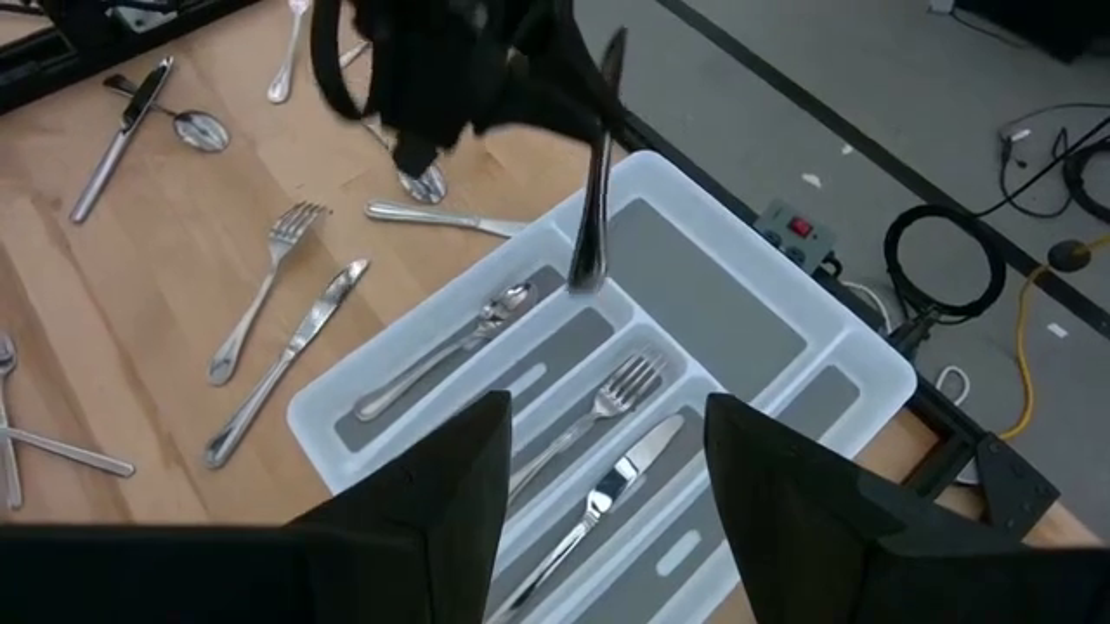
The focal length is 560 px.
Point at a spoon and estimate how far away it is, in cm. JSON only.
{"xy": [514, 302], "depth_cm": 48.0}
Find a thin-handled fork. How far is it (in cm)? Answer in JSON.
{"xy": [295, 222], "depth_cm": 53.2}
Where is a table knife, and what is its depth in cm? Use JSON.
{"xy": [148, 92], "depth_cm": 60.3}
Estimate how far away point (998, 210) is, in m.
1.592
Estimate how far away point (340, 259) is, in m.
0.525
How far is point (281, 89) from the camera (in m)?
0.613
